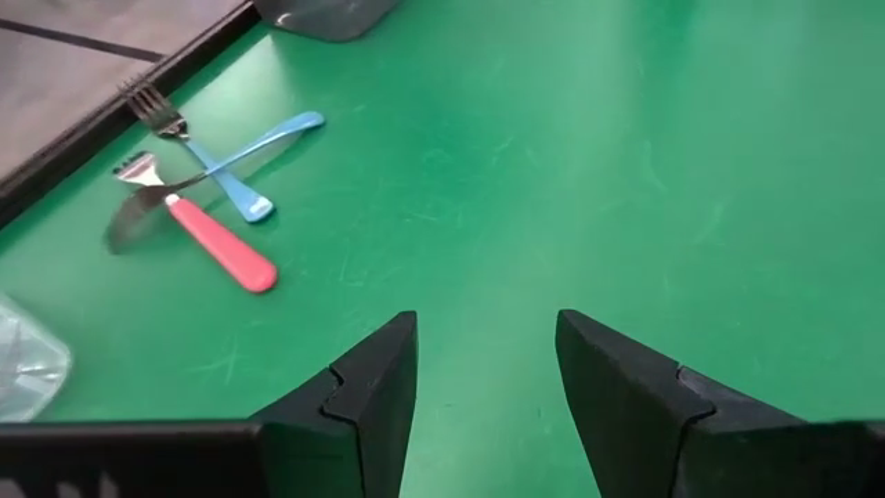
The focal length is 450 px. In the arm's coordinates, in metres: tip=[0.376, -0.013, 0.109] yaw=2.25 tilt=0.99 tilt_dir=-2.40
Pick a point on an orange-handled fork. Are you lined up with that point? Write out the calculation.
Orange-handled fork: pixel (246, 264)
Where the gripper would land if lowered vertically: (495, 444)
Gap right in the image ≈ -0.139 m
Gap up in the image ≈ 0.102 m
Image right, in the arm's axes = (cos(yaw), sin(yaw)) = (cos(2.25), sin(2.25)) = (-0.628, 0.778)
Image up, in the arm's axes = (-sin(yaw), cos(yaw)) = (-0.778, -0.628)
Move = gap right * image right + gap up * image up = -0.139 * (-0.628, 0.778) + 0.102 * (-0.778, -0.628) = (0.008, -0.172) m
Target = tip + move = (0.376, -0.013) + (0.008, -0.172) = (0.384, -0.185) m
Distance to move = sqrt(0.008^2 + (-0.172)^2) = 0.172 m
Lined up (within 0.02 m)? 0.172 >= 0.02, so no
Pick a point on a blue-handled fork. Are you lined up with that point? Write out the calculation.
Blue-handled fork: pixel (152, 105)
Where the gripper would land if lowered vertically: (495, 444)
Gap right in the image ≈ -0.265 m
Gap up in the image ≈ 0.268 m
Image right, in the arm's axes = (cos(yaw), sin(yaw)) = (cos(2.25), sin(2.25)) = (-0.628, 0.778)
Image up, in the arm's axes = (-sin(yaw), cos(yaw)) = (-0.778, -0.628)
Move = gap right * image right + gap up * image up = -0.265 * (-0.628, 0.778) + 0.268 * (-0.778, -0.628) = (-0.042, -0.374) m
Target = tip + move = (0.376, -0.013) + (-0.042, -0.374) = (0.334, -0.387) m
Distance to move = sqrt((-0.042)^2 + (-0.374)^2) = 0.376 m
Lined up (within 0.02 m)? 0.376 >= 0.02, so no
